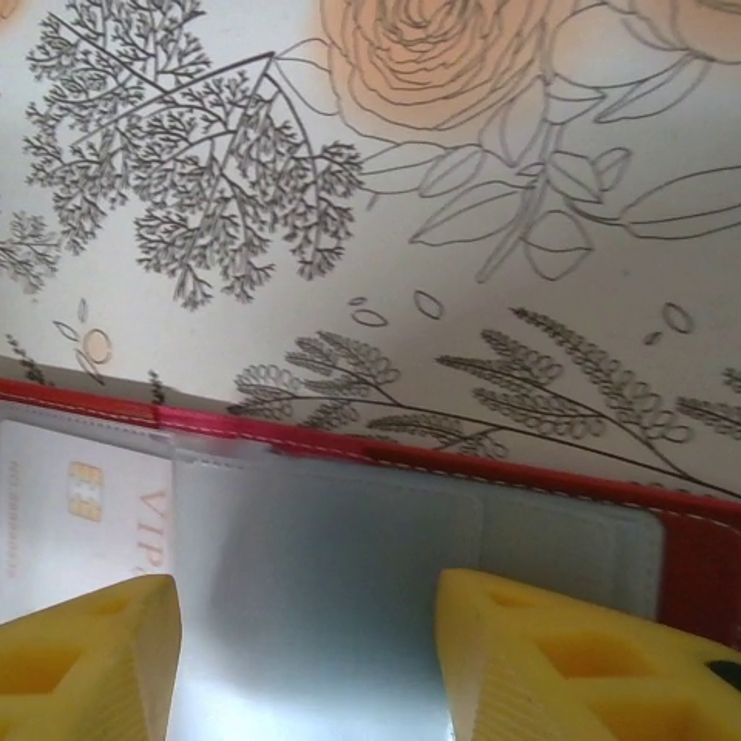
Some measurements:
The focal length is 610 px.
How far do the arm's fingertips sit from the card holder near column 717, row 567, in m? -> It measures 0.058 metres.
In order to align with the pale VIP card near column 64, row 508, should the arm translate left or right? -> Confirmed: left.
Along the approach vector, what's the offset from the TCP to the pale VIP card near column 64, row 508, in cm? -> It's 3.4 centimetres.
